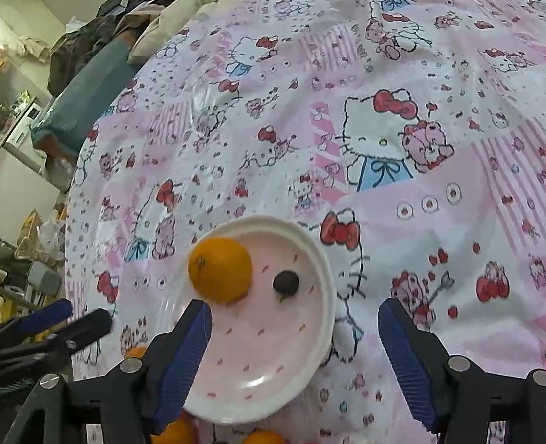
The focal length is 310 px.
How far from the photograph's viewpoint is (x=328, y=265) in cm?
23.7

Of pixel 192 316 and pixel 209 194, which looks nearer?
pixel 192 316

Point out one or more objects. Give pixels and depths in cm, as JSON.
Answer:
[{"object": "orange", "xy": [173, 439], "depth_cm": 21.6}]

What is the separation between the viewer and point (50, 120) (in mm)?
466

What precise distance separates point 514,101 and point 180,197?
0.410 meters

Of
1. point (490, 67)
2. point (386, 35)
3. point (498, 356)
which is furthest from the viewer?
point (386, 35)

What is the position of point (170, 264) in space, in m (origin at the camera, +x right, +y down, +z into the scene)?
(-0.127, 0.052, 0.360)

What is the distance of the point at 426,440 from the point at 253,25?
28.13 inches

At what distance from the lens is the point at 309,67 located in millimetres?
401

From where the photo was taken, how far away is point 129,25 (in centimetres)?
74.3

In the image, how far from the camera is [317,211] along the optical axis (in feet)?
0.953

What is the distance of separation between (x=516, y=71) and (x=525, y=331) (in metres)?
0.272

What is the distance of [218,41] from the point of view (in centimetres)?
54.9

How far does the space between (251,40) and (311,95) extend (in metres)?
0.268

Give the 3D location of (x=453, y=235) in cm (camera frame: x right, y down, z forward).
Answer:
(13.9, 1.0, 20.6)

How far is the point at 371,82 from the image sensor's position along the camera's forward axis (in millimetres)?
333

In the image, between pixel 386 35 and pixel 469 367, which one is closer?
pixel 469 367

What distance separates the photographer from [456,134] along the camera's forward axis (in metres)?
0.232
